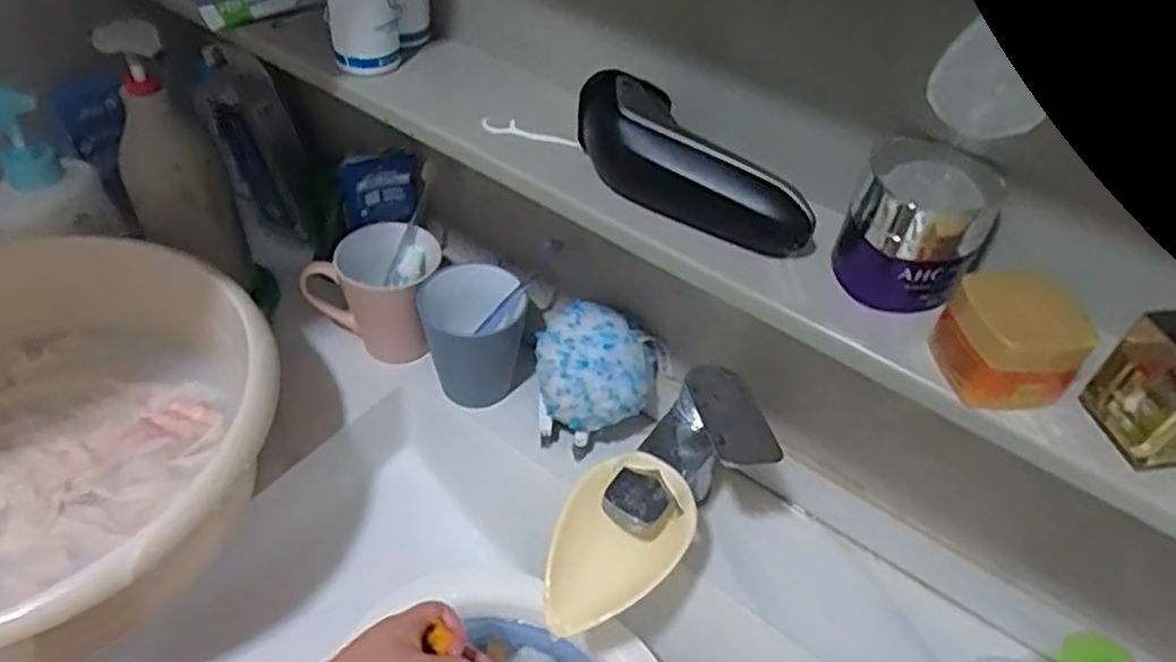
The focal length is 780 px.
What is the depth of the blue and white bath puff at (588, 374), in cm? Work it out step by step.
Opposite edges: (594, 302), (594, 433)
Real span ≈ 10.6 cm
Apparent span = 433 - 302 = 131 px
Distance from the camera = focal length · real span / apparent span = 780 · 10.6 / 131 = 63.1 cm
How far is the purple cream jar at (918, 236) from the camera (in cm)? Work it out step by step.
Opposite edges: (952, 145), (880, 311)
Real span ≈ 9.6 cm
Apparent span = √((952 - 880)² + (311 - 145)²) = 181 px
Distance from the camera = focal length · real span / apparent span = 780 · 9.6 / 181 = 41.4 cm
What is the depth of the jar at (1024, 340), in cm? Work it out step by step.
Opposite edges: (928, 340), (1098, 340)
Real span ≈ 8.0 cm
Apparent span = 1098 - 928 = 170 px
Distance from the camera = focal length · real span / apparent span = 780 · 8.0 / 170 = 36.7 cm
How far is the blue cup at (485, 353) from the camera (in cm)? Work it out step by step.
Opposite edges: (472, 262), (472, 408)
Real span ≈ 12.8 cm
Apparent span = 408 - 262 = 146 px
Distance from the camera = focal length · real span / apparent span = 780 · 12.8 / 146 = 68.4 cm
